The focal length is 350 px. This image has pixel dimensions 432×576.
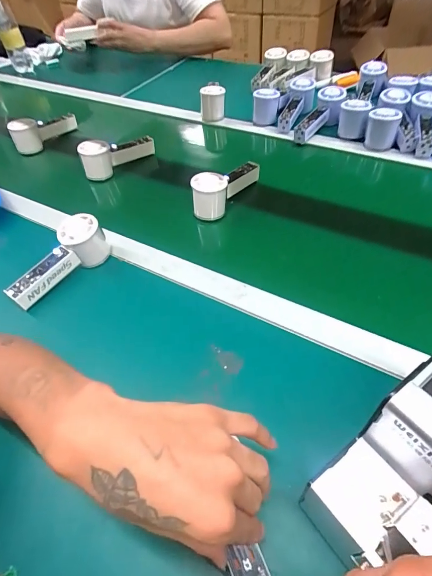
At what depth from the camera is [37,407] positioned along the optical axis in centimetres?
23.1

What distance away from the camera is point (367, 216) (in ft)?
1.874

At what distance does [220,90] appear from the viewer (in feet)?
2.590

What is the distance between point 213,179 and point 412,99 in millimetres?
467

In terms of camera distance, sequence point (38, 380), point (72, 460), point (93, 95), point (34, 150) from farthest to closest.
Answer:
point (93, 95)
point (34, 150)
point (38, 380)
point (72, 460)

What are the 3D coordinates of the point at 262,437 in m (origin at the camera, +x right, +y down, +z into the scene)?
(0.036, 0.115, 0.269)

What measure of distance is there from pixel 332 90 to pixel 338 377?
2.134 ft

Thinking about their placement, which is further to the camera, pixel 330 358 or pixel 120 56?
pixel 120 56

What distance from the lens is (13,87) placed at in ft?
4.521

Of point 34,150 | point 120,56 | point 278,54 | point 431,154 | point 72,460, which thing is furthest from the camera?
point 120,56

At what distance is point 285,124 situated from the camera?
755 mm

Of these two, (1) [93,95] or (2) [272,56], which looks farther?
(1) [93,95]

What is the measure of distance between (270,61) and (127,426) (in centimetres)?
100.4

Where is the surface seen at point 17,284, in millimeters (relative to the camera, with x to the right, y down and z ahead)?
(-262, -4, 461)

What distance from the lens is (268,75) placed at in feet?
2.908

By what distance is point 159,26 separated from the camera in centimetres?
115.9

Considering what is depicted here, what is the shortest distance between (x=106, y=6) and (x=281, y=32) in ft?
4.744

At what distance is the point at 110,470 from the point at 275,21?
113.74 inches

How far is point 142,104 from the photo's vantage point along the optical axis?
0.921 meters

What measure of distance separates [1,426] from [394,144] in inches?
30.84

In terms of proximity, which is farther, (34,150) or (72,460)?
(34,150)

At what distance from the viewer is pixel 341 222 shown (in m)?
0.587

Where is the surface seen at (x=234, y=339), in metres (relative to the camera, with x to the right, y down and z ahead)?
(0.022, 0.061, 0.410)
